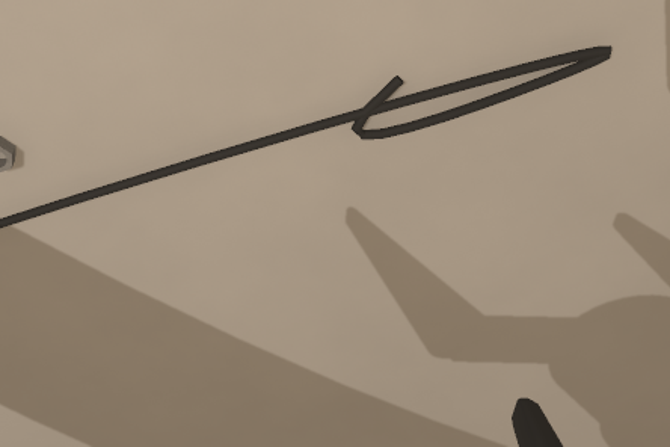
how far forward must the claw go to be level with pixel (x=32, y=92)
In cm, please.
around 17.9 centimetres

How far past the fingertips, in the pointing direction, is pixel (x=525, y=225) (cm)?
around 18.4 centimetres

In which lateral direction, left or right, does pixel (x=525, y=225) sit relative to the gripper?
right

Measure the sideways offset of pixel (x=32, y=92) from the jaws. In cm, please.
left: 8.7 centimetres

